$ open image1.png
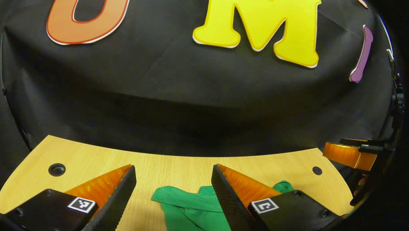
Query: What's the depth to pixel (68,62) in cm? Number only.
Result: 18.0
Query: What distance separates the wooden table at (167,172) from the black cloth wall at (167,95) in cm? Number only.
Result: 19.4
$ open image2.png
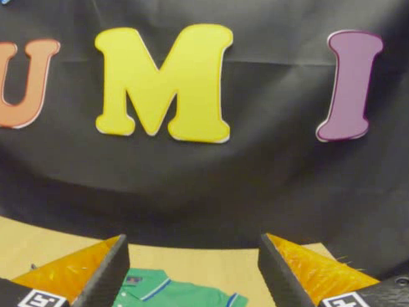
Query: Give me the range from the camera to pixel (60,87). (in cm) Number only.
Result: 64.6
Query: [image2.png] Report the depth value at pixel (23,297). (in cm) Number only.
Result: 6.2
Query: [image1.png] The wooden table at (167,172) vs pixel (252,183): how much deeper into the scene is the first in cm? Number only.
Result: 18.9
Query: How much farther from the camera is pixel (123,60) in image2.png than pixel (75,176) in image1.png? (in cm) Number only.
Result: 42.2
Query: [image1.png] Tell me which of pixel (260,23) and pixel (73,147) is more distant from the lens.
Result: pixel (73,147)
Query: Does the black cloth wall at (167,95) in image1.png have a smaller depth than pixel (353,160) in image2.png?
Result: yes
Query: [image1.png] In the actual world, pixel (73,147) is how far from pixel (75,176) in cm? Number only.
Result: 11.8
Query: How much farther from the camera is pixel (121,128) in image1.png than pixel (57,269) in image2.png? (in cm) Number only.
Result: 20.2
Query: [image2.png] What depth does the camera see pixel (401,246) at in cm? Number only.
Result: 57.8
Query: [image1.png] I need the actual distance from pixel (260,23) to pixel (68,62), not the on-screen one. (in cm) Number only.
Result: 42.3
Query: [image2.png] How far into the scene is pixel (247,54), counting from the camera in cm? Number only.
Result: 56.9
